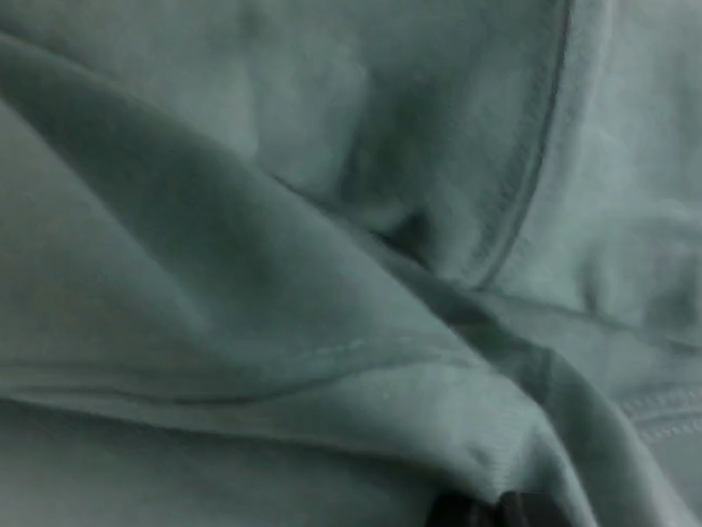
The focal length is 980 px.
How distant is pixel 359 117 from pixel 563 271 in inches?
1.74

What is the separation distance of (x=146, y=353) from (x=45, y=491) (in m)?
0.02

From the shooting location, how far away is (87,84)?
0.16 m

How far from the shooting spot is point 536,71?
0.16 m

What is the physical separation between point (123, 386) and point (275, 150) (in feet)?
0.17

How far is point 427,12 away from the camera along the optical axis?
6.41 inches

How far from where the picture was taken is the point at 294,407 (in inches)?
5.05

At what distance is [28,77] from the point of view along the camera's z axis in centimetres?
15.5

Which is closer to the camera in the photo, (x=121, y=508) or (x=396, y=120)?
(x=121, y=508)

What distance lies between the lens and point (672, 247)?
0.17 metres

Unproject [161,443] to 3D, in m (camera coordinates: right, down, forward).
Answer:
(-0.026, 0.025, 0.138)

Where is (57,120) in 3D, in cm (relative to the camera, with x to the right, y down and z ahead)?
(-4.3, -2.1, 15.4)

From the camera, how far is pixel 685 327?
0.574 ft

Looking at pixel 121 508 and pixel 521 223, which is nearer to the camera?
pixel 121 508

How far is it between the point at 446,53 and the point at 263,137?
3.4 cm

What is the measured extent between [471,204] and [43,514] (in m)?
0.08

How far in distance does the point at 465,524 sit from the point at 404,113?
0.268 ft

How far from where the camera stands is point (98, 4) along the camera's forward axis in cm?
16.2

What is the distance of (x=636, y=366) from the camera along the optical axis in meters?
0.17

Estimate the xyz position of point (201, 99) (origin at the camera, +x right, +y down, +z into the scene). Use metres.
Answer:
(-0.024, -0.026, 0.165)
